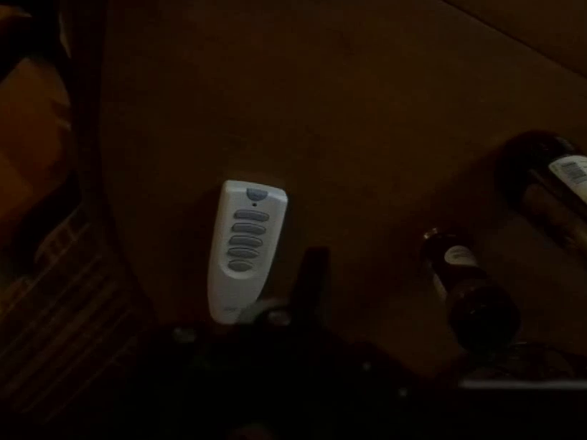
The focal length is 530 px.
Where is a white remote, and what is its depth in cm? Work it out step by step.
Location: (252, 202)
Edges: (212, 248), (272, 259)
Apparent size = sqrt((272 - 212)**2 + (259 - 248)**2) = 61 px
Real size ~ 4.8 cm
Distance from the camera = focal length * real size / apparent size = 530 * 4.8 / 61 = 41.7 cm
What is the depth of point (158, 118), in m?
0.374
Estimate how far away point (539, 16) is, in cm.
39.8
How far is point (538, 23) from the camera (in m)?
0.401
